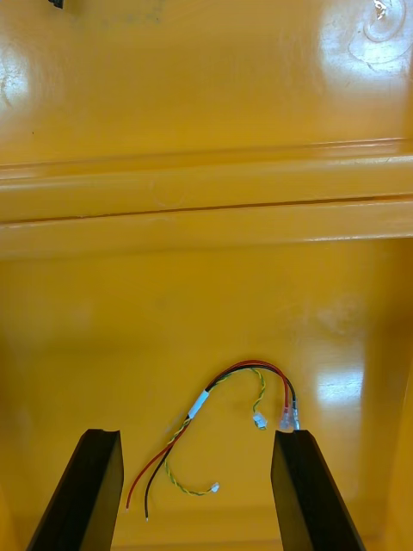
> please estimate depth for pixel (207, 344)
21.9 centimeters.
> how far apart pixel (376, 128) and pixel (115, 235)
14.8 centimeters.
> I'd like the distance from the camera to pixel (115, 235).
12.9 centimeters.
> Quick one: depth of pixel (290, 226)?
12.8 centimeters.
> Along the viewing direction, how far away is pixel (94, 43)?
16.2 centimeters.
